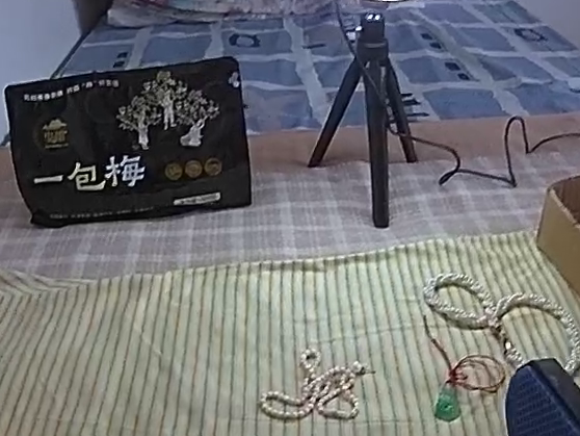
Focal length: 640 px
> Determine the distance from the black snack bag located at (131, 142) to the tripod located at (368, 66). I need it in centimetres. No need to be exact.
I get 24 centimetres.
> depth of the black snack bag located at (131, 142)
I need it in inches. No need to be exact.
24 inches or so.
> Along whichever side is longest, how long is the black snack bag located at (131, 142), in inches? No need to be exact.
That's around 9 inches.
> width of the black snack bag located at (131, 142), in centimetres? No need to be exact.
roughly 15 centimetres
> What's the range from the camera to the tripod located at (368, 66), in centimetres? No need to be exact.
61 centimetres from the camera.
